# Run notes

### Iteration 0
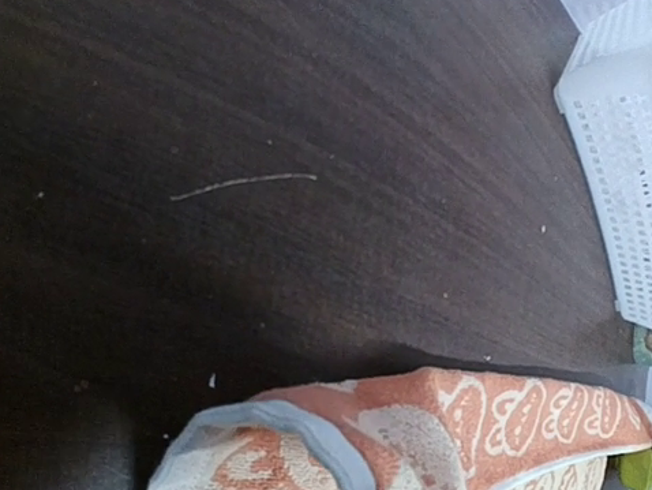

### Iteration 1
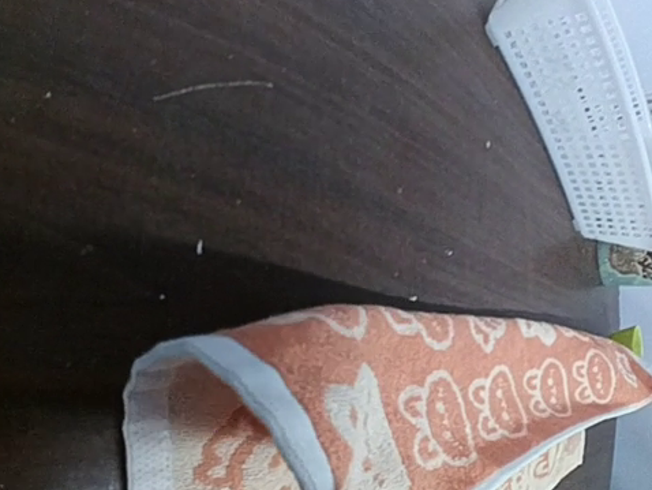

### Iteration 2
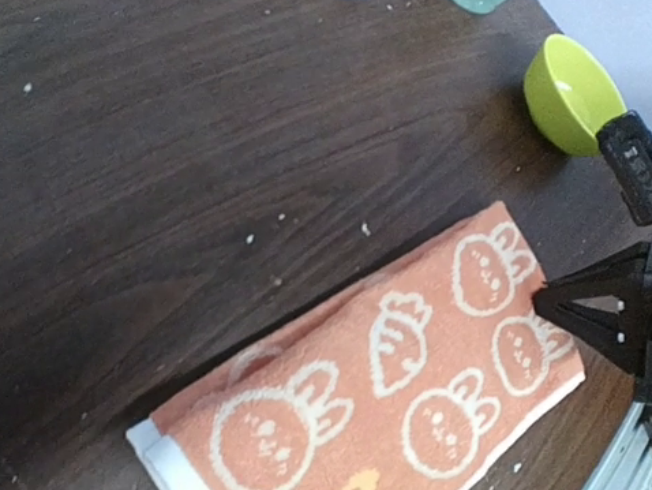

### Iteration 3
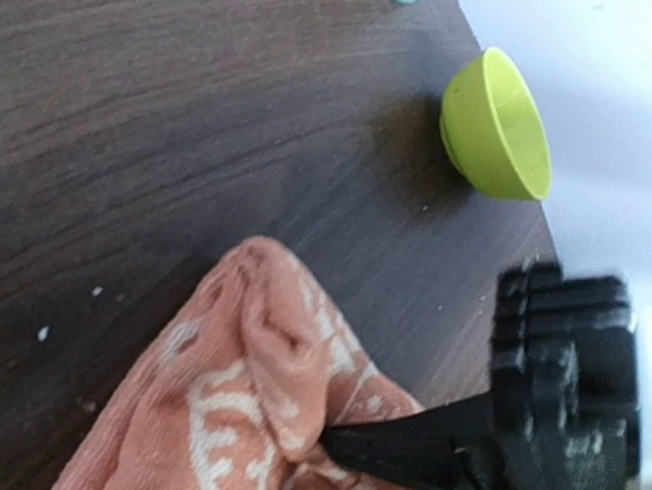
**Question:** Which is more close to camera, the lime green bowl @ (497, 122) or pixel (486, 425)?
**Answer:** Pixel (486, 425).

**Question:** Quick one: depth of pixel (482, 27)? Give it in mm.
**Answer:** About 460 mm.

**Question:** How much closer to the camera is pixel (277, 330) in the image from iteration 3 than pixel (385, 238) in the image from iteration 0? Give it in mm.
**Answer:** 38 mm.

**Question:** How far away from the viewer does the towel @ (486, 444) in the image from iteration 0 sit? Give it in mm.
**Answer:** About 202 mm.

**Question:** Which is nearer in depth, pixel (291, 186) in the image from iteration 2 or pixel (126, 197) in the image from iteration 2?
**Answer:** Pixel (126, 197) in the image from iteration 2.

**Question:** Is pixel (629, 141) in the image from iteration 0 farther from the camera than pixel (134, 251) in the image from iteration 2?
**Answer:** Yep.

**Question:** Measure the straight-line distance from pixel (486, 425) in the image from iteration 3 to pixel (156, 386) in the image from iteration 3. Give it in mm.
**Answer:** About 104 mm.

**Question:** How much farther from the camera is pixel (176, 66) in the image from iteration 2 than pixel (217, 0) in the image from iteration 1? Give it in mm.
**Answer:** 75 mm.

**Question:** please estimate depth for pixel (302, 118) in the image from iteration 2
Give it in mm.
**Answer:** About 265 mm.

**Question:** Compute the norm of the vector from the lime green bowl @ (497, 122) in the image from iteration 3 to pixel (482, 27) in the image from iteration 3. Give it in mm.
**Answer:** About 279 mm.

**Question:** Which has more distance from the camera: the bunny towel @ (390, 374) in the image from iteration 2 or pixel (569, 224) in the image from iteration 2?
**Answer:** Pixel (569, 224) in the image from iteration 2.

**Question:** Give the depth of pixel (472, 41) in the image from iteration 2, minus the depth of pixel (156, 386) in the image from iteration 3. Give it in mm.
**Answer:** 237 mm.

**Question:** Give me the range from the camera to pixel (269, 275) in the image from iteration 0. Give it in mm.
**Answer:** About 145 mm.

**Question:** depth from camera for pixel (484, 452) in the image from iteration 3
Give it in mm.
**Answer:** About 137 mm.

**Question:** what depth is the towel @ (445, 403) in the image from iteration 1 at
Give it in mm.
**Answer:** About 188 mm.

